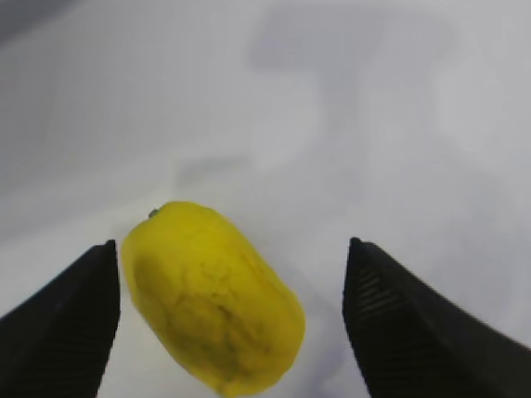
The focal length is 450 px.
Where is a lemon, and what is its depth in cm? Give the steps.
Position in the image: (220, 310)
Endpoints: (143, 221), (279, 379)
Apparent size = √((279 − 143)² + (379 − 221)²) = 208 px
True size ≈ 6.6 cm
Distance = focal length × true size / apparent size = 450 × 6.6 / 208 = 14.3 cm
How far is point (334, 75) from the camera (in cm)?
21.9
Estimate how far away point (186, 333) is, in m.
0.137
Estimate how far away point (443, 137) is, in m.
0.237
